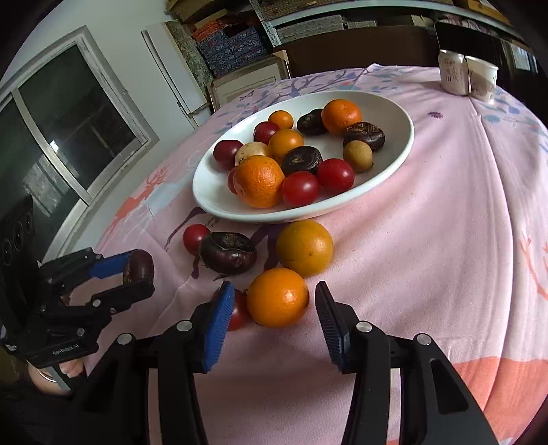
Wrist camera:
| farther object (the red tomato at (238, 313) | the point at (144, 162)) | The point at (144, 162). |
| the orange at (277, 296) / the point at (279, 410) distance | 0.070 m. |
| the point at (211, 262) → the red tomato at (238, 313) length | 0.043 m. |
| the orange at (277, 296) camera distance | 0.108 m. |
| camera-nearest of the point at (279, 410) and the point at (432, 191) | The point at (279, 410). |
| the point at (211, 262) depth value | 0.146 m. |
| range to the point at (278, 69) | 0.962 m. |
| the point at (278, 69) → the point at (399, 228) length | 1.268 m. |
